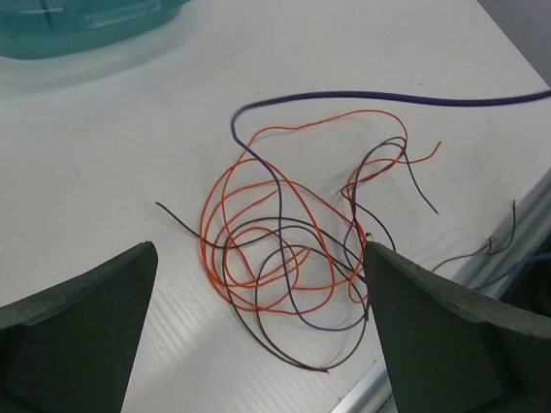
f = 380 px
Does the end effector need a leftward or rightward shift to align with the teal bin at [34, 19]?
Hmm, left.
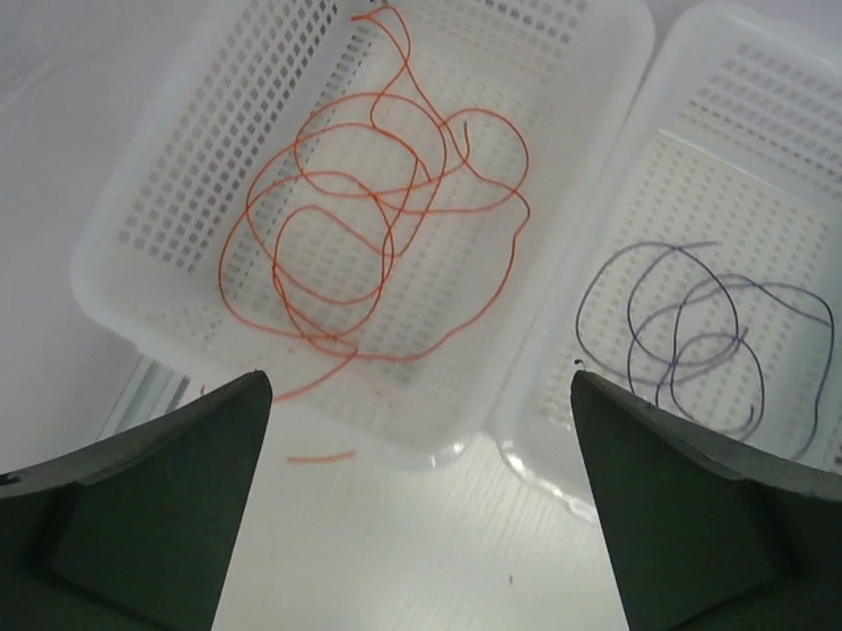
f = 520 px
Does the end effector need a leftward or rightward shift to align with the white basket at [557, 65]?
Hmm, right.
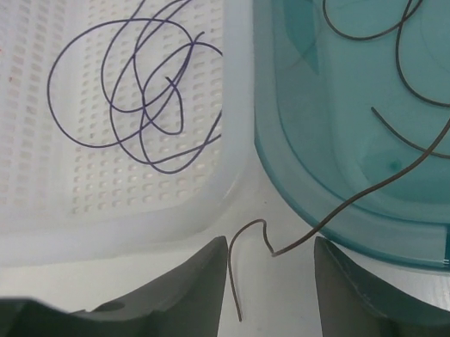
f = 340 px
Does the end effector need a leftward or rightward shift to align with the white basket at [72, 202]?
Hmm, left.
